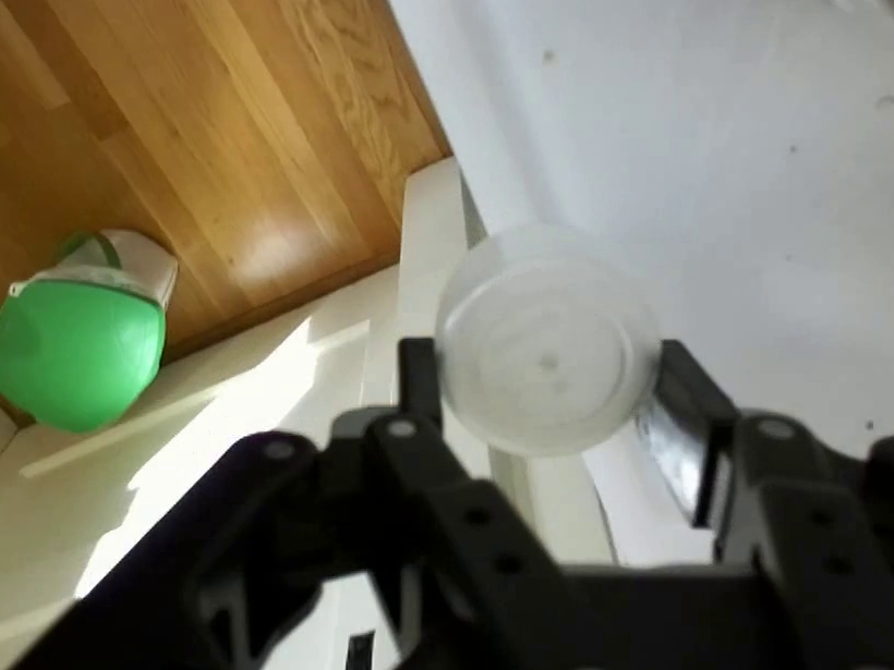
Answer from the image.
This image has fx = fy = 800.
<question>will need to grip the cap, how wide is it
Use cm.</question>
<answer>4.3 centimetres</answer>
